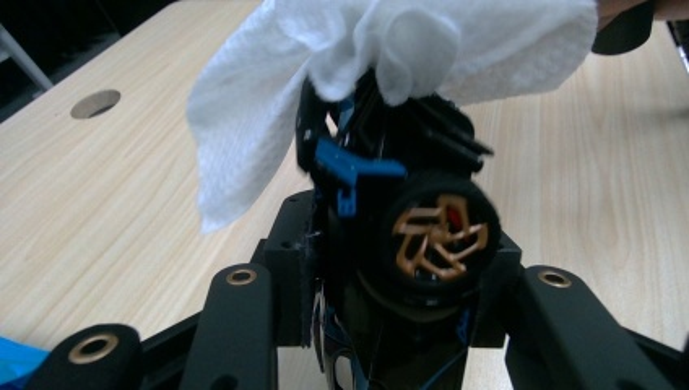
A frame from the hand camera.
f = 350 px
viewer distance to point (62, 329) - 19.9 centimetres
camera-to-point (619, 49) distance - 15.7 centimetres
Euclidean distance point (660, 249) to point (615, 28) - 12.0 centimetres
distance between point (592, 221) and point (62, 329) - 31.0 centimetres
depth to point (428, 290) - 6.8 centimetres
